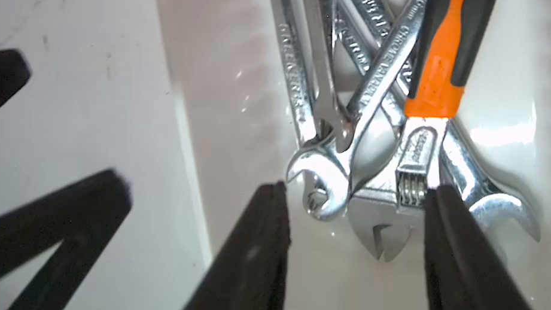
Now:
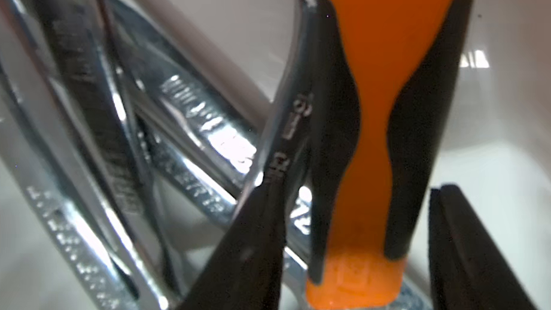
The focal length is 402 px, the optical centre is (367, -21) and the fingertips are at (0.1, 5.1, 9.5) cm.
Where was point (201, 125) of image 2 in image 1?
[367, 10]
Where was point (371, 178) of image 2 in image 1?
[451, 34]
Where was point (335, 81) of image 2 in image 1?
out of view
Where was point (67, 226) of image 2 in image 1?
[292, 49]
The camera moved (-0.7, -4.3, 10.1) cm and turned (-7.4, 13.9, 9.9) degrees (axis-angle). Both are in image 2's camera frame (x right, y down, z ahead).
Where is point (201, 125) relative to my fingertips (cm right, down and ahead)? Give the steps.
Match in image 1: (367, 10)
Lens distortion: small
With the camera's turn undone = (367, 10) rotated by (7.4, -13.9, -9.9) degrees = (269, -34)
Shift in y = -34 - 125 = -159 px
Pixels from centre = -34 - (-21) = -13 px
Depth = (focal length · move down - pixels from centre · move ahead) / shift = (402 · (-4.3) - (-13) · 10.1) / (-159) = (-1728.6 - (-131.3)) / (-159) = -1597.3 / (-159) = 10.0 cm
Right of the camera ≈ -4.2 cm
Down from the camera ≈ 3.4 cm
From the fingertips = (right, down, depth) - fingertips = (-4.2, 3.4, 10.0) - (0.1, 5.1, 9.5) = (-4.3, -1.7, 0.5) cm
Would closing now pinch that exact spot? maybe
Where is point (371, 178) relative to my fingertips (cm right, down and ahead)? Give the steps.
Match in image 1: (451, 34)
Lens distortion: small
With the camera's turn undone = (451, 34) rotated by (7.4, -13.9, -9.9) degrees = (356, -25)
Shift in y = -25 - 178 = -203 px
Pixels from centre = -25 - (-21) = -4 px
Depth = (focal length · move down - pixels from centre · move ahead) / shift = (402 · (-4.3) - (-4) · 10.1) / (-203) = (-1728.6 - (-40.4)) / (-203) = -1688.2 / (-203) = 8.3 cm
Right of the camera ≈ 0.1 cm
Down from the camera ≈ 3.8 cm
From the fingertips = (right, down, depth) - fingertips = (0.1, 3.8, 8.3) - (0.1, 5.1, 9.5) = (0.0, -1.3, -1.2) cm
Would closing now pinch that exact spot? maybe
